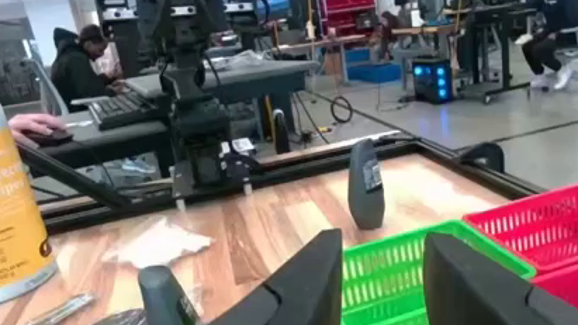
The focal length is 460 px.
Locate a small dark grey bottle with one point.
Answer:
(367,185)

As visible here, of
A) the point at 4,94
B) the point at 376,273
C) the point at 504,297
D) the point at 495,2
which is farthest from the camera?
the point at 4,94

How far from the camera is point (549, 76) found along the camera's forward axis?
491.0 centimetres

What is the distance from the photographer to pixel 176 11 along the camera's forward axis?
56.8cm

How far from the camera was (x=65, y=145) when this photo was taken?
1.07 metres

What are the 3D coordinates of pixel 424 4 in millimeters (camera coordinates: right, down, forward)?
(1578, -1835, 5196)

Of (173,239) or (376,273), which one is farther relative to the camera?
(173,239)

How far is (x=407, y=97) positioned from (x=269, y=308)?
17.638 ft

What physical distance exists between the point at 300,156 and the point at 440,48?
179.02 inches

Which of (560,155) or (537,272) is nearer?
(537,272)

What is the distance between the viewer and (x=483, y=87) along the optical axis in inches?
199.75

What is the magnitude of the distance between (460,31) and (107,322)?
4.94 m

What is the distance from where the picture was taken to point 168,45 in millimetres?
599

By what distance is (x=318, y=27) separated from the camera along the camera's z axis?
5330 mm

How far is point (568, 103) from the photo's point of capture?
4320 millimetres

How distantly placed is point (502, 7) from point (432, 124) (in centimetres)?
142.4

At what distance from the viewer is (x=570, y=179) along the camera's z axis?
267.9cm

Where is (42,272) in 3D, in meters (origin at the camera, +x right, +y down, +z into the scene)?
(-0.293, 0.132, 0.581)
